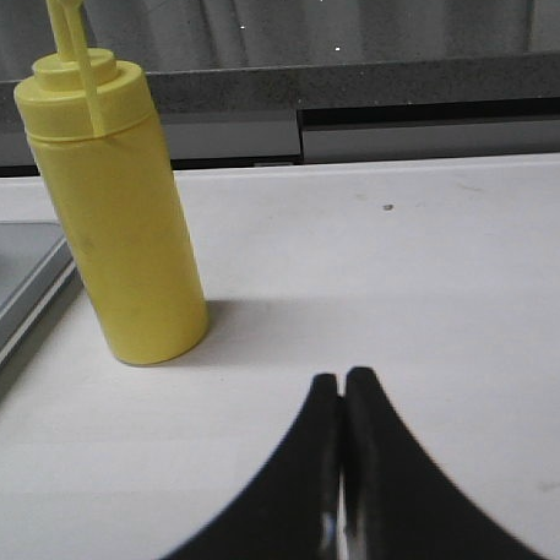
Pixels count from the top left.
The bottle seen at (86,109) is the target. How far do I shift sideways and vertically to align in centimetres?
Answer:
12.0 to the left and 3.5 up
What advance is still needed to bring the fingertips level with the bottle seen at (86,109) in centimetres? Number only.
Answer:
18.0
